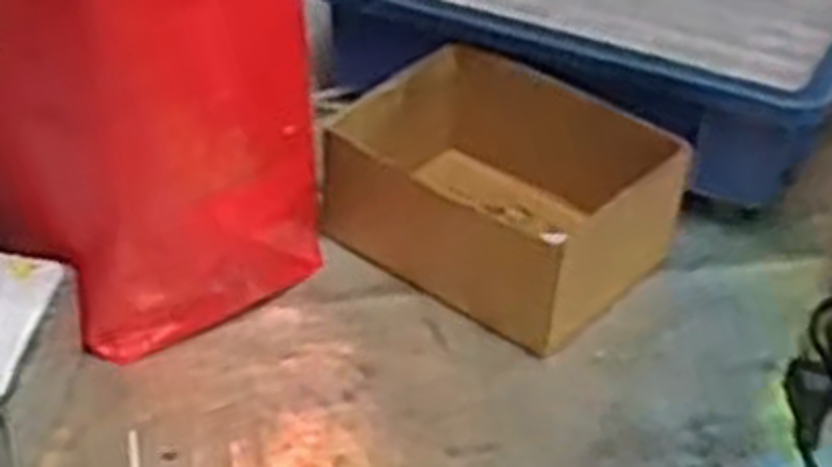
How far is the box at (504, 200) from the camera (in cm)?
73.5
